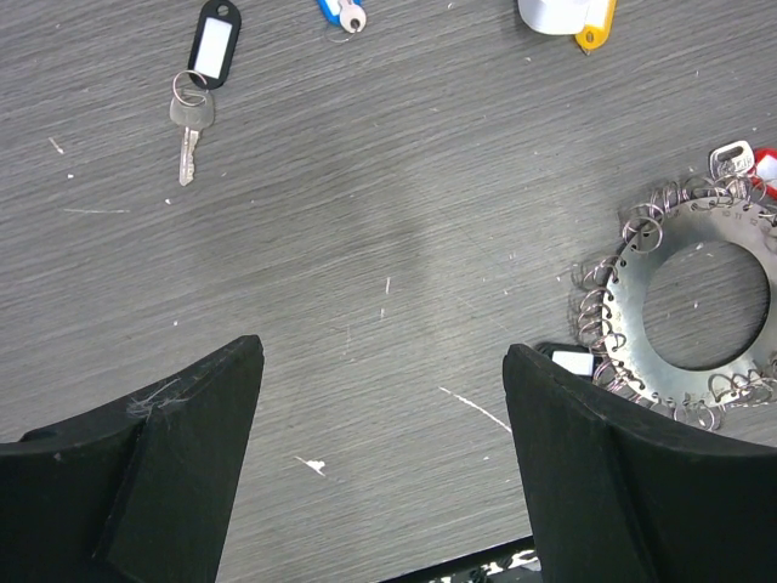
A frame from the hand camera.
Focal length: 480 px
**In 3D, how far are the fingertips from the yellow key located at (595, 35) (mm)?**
235 mm

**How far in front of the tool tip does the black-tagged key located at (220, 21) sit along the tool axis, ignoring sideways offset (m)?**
0.195 m

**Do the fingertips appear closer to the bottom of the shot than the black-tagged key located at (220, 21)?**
yes

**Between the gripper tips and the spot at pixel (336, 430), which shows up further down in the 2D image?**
the spot at pixel (336, 430)

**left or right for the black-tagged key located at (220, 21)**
left

